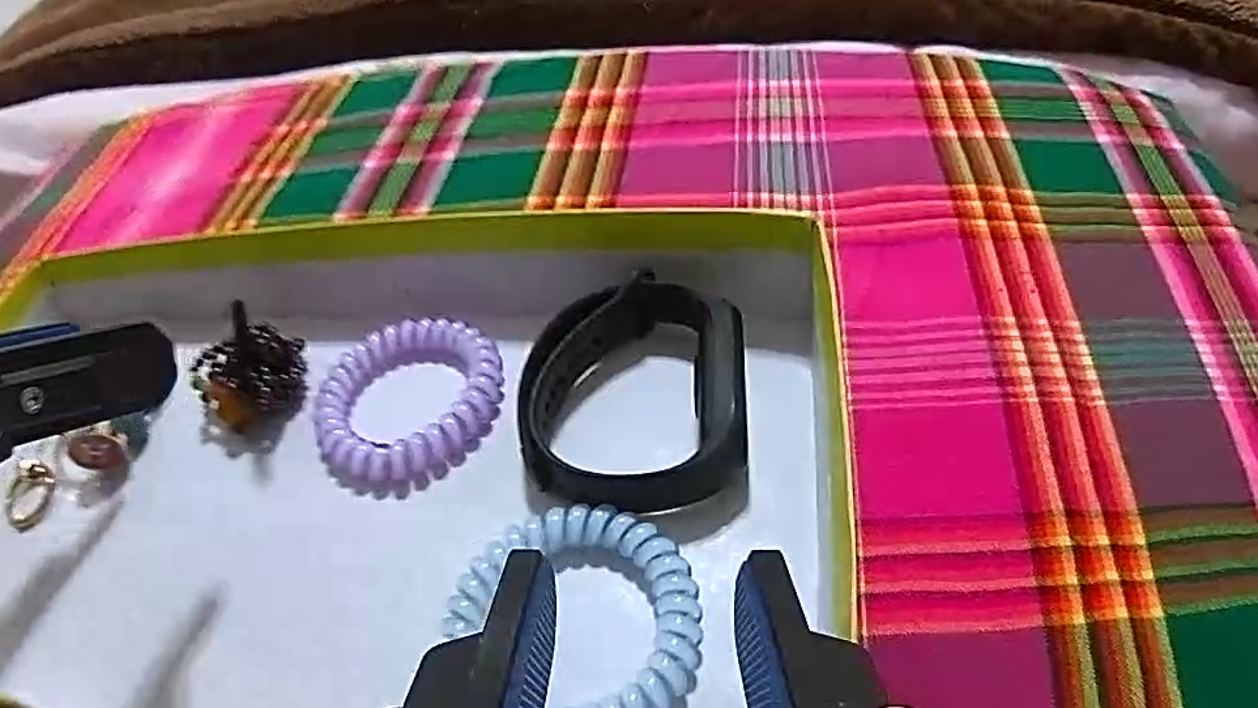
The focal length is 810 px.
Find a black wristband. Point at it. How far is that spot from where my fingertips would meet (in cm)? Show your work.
Where the fingertips would meet: pixel (645, 597), depth ≈ 12.9 cm
Black wristband: pixel (626, 315), depth ≈ 20.7 cm
Forward = object depth − fingertip depth = 20.7 − 12.9 = 7.8 cm
Right of the fingertips ≈ -0.4 cm
Down from the fingertips ≈ -5.2 cm
Total distance = √(forward² + right² + down²) = √(7.8² + (-0.4)² + (-5.2)²) = 9.4 cm
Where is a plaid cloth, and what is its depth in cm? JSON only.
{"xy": [1118, 538], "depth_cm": 15.8}
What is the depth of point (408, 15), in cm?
46.4
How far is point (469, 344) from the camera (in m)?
0.212
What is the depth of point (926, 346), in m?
0.204
